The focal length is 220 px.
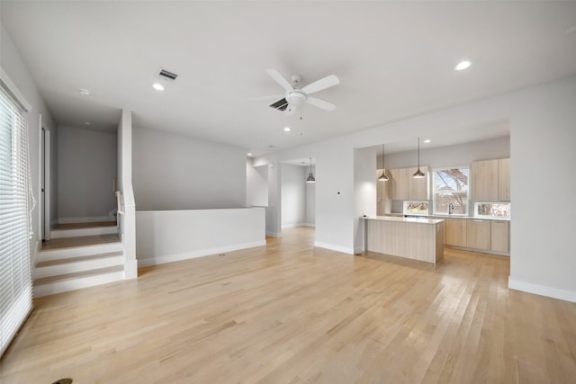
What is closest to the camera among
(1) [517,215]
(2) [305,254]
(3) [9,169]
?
(3) [9,169]

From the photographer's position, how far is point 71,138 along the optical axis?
5375 mm

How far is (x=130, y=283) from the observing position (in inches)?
137

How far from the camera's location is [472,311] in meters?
2.71

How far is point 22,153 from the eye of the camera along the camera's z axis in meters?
2.57

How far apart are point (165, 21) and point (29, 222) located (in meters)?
2.86

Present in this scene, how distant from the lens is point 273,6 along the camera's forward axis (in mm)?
1841

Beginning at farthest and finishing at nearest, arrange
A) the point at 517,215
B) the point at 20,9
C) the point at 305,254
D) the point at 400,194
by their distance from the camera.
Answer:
1. the point at 400,194
2. the point at 305,254
3. the point at 517,215
4. the point at 20,9

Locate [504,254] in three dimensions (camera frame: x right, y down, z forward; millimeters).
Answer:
(5098, 1463, 5254)

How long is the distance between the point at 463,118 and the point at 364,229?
3.10m

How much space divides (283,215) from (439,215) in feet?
18.9

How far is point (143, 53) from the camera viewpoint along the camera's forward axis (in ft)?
8.05

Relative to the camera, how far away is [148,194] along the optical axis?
5.48 meters

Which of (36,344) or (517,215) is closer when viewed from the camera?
(36,344)

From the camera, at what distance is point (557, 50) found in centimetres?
239

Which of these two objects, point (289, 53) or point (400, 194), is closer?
point (289, 53)

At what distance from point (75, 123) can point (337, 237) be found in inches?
263

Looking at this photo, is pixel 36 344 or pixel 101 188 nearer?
pixel 36 344

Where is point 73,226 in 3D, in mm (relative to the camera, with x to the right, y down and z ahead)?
(-4766, 759, 4953)

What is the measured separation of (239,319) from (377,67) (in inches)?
132

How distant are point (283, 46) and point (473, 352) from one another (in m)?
3.40

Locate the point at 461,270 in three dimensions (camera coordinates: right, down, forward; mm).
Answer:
(3286, 1485, 4230)

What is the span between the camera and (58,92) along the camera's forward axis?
3.45 meters
